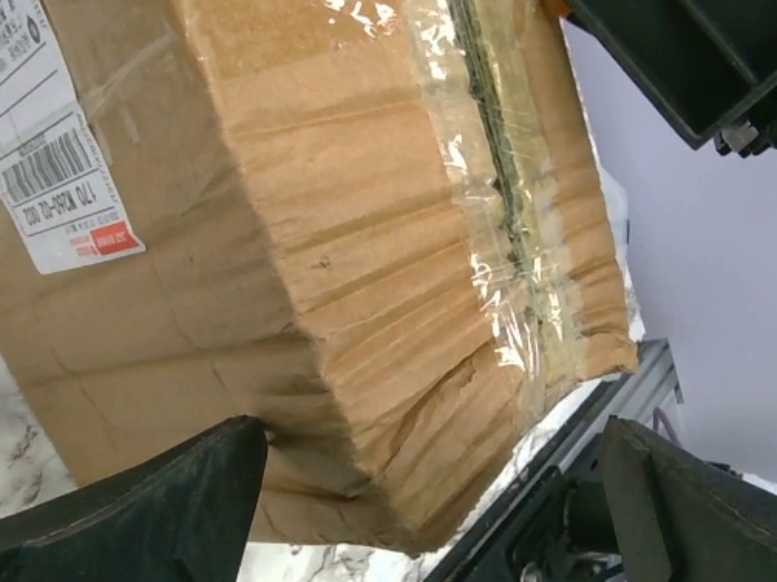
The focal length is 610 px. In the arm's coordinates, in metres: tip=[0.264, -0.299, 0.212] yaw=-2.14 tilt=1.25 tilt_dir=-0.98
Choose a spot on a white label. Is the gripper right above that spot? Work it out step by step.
White label: pixel (40, 152)
Where the gripper would land: (431, 433)
Offset right in the image: about -0.072 m
Offset up in the image: about 0.069 m
Image right, in the arm's axes = (cos(yaw), sin(yaw)) = (cos(-2.14), sin(-2.14)) = (-0.539, -0.842)
Image up, in the arm's axes = (-sin(yaw), cos(yaw)) = (0.842, -0.539)
Move = offset right * image right + offset up * image up = -0.072 * (-0.539, -0.842) + 0.069 * (0.842, -0.539) = (0.097, 0.023) m
Target = tip + move = (0.264, -0.299) + (0.097, 0.023) = (0.361, -0.276) m
Distance to move = sqrt(0.097^2 + 0.023^2) = 0.100 m
Lined up (within 0.02 m)? 0.100 >= 0.02, so no
